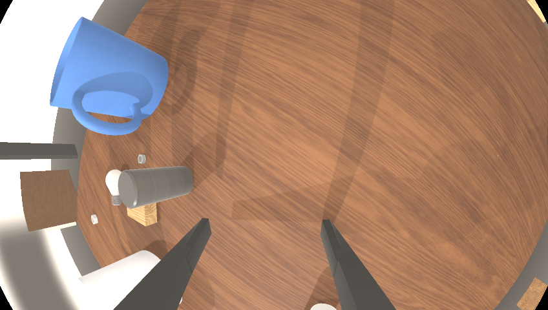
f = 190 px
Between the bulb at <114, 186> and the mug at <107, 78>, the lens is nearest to the mug.
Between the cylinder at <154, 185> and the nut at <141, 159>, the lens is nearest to the cylinder.
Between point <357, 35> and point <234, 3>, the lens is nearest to point <357, 35>.
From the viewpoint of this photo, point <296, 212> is 135 millimetres away.
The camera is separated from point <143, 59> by 134 millimetres.
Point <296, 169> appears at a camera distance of 135 millimetres.
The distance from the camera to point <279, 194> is 138 millimetres.
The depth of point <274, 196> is 139 millimetres.
